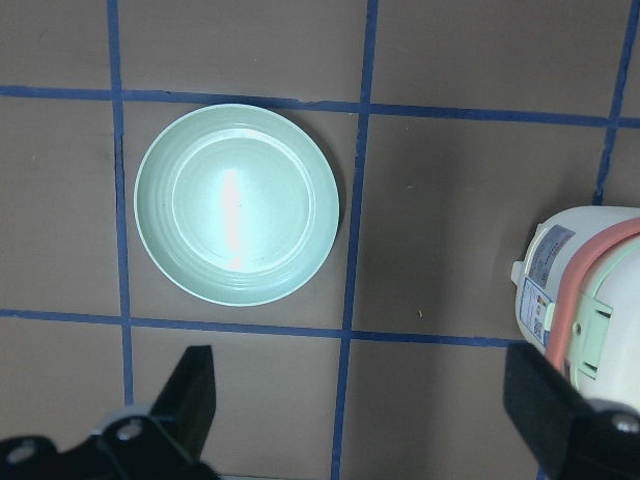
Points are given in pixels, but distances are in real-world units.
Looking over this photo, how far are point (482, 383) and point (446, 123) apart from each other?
0.277 meters

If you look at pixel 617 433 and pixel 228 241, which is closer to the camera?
pixel 617 433

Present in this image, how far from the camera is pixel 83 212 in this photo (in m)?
0.495

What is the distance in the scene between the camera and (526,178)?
48.0cm

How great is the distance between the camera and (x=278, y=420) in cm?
53.1

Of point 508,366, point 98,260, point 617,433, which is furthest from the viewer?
point 98,260

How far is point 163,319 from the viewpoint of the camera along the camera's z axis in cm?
51.4

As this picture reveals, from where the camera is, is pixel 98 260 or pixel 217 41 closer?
pixel 217 41

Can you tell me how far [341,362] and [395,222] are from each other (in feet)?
0.530

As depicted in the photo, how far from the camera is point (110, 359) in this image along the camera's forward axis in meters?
0.523

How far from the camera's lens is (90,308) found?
0.513m

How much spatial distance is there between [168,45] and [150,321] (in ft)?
0.930

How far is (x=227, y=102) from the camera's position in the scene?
47.3 centimetres

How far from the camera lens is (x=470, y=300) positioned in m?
0.504

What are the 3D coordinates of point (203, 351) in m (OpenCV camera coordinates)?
(-0.033, 0.032, 0.136)

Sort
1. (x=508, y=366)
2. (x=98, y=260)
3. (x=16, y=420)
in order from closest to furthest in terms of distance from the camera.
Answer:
(x=508, y=366) < (x=98, y=260) < (x=16, y=420)

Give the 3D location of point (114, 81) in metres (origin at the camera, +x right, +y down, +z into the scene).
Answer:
(-0.202, -0.156, 0.473)

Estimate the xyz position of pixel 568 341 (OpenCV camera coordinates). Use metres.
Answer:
(0.185, 0.076, 0.358)

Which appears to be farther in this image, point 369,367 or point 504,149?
point 369,367

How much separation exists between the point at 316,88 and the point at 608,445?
420mm

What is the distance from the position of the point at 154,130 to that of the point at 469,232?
1.095 ft

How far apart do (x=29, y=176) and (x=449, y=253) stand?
437 mm

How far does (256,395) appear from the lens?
526 mm
